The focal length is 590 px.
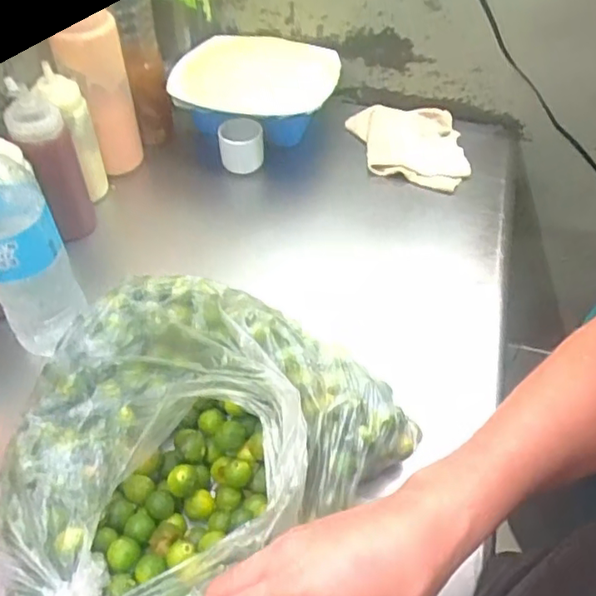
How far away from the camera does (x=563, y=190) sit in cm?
94.8

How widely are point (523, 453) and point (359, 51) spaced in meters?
0.700

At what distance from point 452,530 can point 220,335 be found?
0.938ft

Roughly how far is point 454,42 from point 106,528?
723mm

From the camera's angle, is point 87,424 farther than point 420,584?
Yes

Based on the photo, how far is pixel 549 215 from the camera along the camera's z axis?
3.207ft

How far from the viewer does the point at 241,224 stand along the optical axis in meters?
0.859

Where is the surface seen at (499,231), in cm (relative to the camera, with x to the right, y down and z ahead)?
(26.1, -8.5, 76.1)

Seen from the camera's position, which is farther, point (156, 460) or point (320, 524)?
point (156, 460)

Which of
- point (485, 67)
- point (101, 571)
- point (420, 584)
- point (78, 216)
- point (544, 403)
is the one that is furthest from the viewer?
point (485, 67)

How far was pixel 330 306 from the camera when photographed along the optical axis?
0.911 meters

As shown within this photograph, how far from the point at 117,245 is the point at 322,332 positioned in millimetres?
344

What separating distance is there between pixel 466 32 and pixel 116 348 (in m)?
0.597

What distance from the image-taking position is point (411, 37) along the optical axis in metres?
0.828

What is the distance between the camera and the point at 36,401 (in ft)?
1.707

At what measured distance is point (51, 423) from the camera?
50.6cm

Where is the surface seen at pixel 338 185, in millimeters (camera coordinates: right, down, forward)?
(57, -158, 828)

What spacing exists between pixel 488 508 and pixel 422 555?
46 mm

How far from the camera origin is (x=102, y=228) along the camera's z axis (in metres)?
0.770

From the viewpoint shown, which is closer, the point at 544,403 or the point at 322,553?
the point at 322,553

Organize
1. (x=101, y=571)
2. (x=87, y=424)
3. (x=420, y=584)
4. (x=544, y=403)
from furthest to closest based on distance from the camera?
1. (x=87, y=424)
2. (x=101, y=571)
3. (x=544, y=403)
4. (x=420, y=584)

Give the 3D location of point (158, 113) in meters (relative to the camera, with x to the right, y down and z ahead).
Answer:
(-0.193, -0.256, 0.817)

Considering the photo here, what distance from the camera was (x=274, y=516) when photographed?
0.434 meters
